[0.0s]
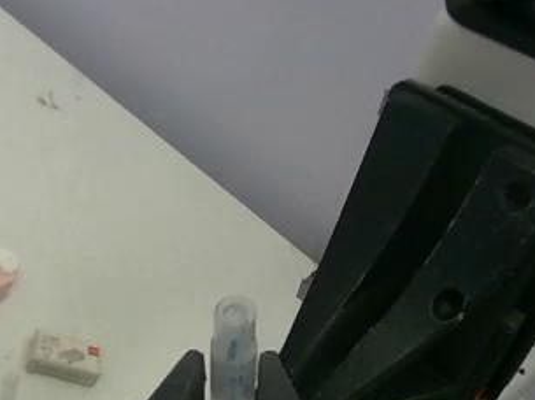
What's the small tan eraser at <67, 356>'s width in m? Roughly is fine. ~0.03 metres.
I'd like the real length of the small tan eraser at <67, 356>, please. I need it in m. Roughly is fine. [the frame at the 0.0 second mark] ~0.06 metres.
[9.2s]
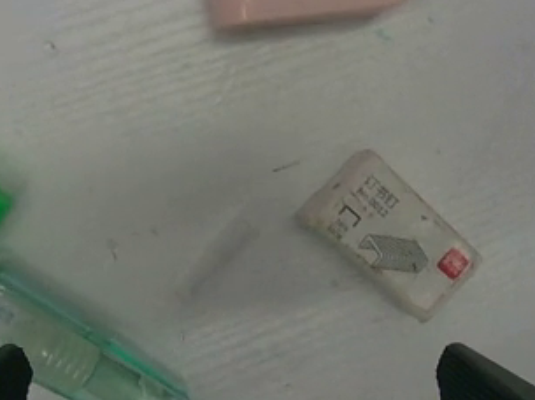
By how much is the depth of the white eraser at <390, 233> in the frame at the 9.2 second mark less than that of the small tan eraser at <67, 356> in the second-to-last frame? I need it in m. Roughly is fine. 0.31 metres.
